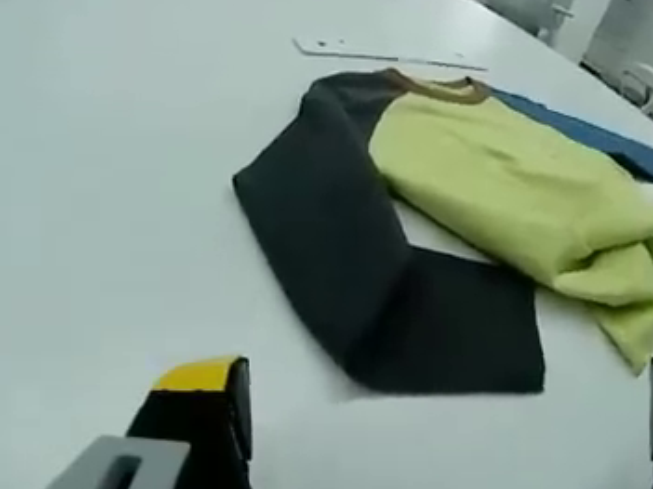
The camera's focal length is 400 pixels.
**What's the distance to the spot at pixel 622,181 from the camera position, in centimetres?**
32.5 cm

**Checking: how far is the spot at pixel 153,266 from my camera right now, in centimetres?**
19.1 cm

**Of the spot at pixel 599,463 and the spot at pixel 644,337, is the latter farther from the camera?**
yes

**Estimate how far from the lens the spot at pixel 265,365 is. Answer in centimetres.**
16.8 cm

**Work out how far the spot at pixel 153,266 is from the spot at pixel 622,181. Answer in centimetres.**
43.0 cm

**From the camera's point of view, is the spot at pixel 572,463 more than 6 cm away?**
yes

